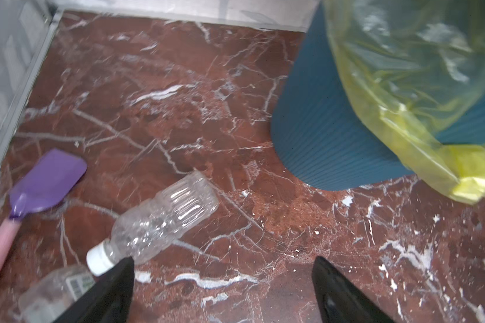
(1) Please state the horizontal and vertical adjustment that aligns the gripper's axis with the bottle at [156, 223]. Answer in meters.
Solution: left 0.08; down 0.08
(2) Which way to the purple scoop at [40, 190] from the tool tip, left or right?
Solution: left
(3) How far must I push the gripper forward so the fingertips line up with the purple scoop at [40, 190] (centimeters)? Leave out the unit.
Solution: 15
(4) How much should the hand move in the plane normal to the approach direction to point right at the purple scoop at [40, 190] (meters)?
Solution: left 0.24; down 0.07
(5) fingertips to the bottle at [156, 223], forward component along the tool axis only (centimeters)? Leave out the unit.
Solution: 11
